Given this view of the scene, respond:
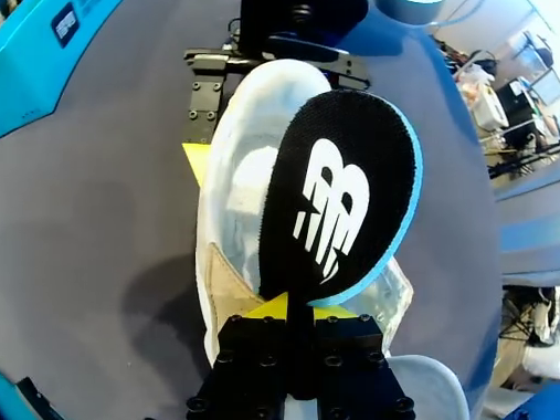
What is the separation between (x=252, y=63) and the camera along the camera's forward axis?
0.132 m

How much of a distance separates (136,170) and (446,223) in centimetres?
33.9

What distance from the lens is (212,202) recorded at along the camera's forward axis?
0.354ft

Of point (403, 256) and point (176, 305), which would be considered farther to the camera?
point (403, 256)

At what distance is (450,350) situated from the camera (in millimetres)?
198

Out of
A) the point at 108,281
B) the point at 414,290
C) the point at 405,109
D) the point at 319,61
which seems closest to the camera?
the point at 319,61

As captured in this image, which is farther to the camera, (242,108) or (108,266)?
(108,266)

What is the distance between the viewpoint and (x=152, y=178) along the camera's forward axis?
0.609 ft

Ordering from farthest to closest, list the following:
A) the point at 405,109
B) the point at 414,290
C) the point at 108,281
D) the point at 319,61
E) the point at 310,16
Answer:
the point at 405,109, the point at 414,290, the point at 108,281, the point at 319,61, the point at 310,16

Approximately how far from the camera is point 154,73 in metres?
0.205

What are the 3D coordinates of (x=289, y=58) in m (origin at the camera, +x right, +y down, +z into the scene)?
(0.004, -0.100, 0.130)

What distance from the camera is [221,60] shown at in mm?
128

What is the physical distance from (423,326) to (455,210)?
0.491 feet

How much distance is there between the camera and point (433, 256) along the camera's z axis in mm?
216

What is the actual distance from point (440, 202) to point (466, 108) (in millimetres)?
230

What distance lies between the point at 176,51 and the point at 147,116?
9.9 cm

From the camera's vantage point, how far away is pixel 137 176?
0.183 m

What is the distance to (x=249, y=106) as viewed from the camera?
3.75 inches

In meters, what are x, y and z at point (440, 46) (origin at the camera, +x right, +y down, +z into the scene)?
(1.610, -1.698, 1.536)

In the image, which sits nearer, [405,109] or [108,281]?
[108,281]

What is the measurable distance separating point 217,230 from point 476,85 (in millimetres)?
2254

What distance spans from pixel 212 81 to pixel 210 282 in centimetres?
12.3

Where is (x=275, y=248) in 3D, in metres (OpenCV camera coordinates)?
(-0.002, 0.019, 0.113)
